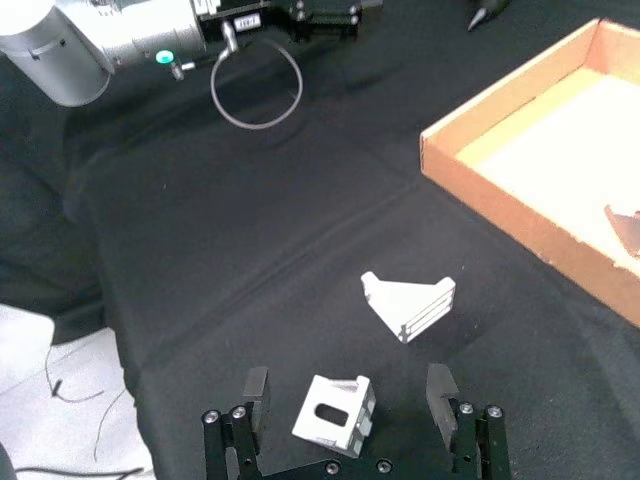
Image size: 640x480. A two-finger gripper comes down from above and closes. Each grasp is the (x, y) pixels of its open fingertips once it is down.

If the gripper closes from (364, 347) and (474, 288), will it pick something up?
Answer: Yes

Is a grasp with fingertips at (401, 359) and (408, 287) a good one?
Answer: Yes

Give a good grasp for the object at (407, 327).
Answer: [[342, 296], [472, 329]]

